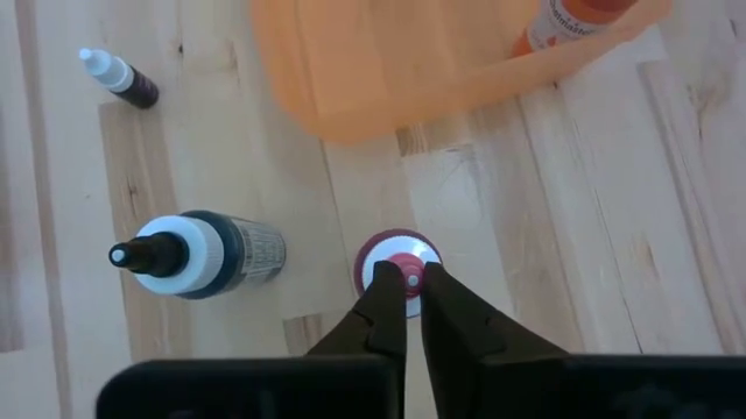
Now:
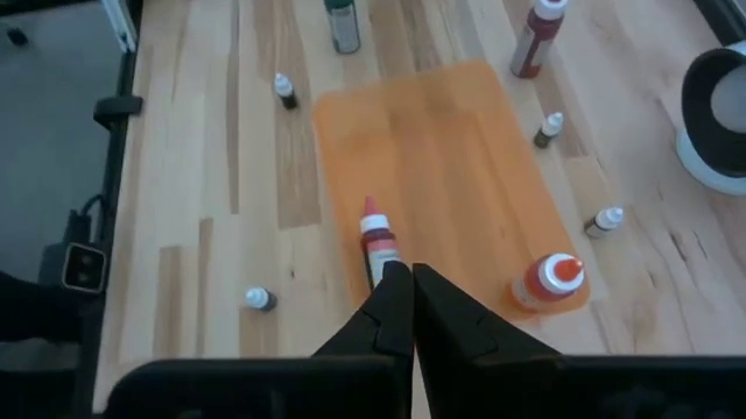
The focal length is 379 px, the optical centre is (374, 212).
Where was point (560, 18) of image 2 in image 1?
out of view
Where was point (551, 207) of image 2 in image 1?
out of view
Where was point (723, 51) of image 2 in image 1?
out of view
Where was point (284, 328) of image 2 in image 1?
[175, 132]
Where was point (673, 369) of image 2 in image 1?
on the gripper
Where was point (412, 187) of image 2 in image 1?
out of view
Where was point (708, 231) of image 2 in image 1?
out of view
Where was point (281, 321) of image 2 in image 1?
[168, 123]
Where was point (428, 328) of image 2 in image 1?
on the gripper
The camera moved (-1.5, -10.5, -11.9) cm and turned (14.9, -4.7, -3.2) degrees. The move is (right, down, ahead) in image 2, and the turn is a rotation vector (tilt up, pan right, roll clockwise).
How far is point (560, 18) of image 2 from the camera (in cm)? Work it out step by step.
Same point in image 1: out of view, so can't triangulate
Depth ≈ 37.2 cm
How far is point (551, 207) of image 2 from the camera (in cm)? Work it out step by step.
Same point in image 1: out of view, so can't triangulate
Depth ≈ 38.8 cm
